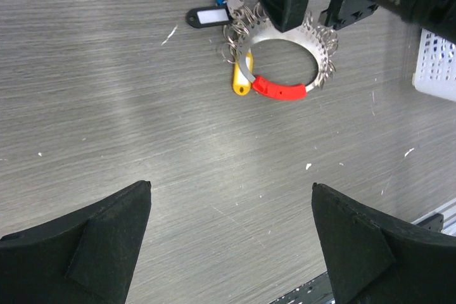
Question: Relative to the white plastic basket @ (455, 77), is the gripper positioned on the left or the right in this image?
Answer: Left.

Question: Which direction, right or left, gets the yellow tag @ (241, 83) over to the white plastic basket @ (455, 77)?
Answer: Right.

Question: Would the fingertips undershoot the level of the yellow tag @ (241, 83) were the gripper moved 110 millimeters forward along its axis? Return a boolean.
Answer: True

